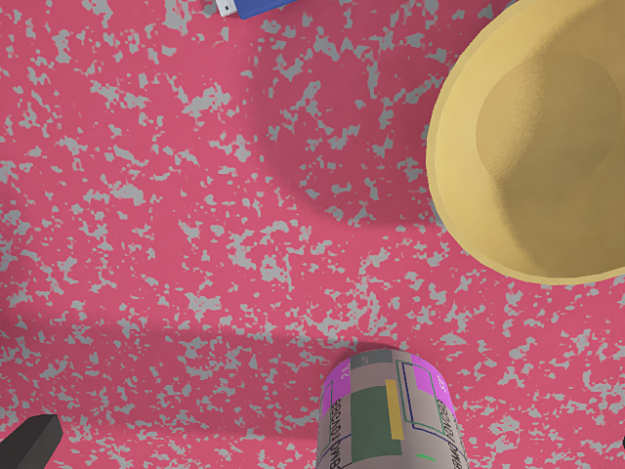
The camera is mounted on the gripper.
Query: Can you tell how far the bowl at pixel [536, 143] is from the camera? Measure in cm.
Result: Seen from the camera, the bowl at pixel [536, 143] lies at a depth of 19.5 cm.
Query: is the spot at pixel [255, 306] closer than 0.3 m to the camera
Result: Yes.
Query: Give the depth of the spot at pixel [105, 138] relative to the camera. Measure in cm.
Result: In this image, the depth of the spot at pixel [105, 138] is roughly 21.0 cm.
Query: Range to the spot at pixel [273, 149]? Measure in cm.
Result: Measured from the camera, the spot at pixel [273, 149] is 20.7 cm away.
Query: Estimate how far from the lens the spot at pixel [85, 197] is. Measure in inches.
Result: The range from the camera to the spot at pixel [85, 197] is 8.7 in.
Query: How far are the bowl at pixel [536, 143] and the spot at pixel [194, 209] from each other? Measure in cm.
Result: Between the bowl at pixel [536, 143] and the spot at pixel [194, 209], the distance is 14.8 cm.
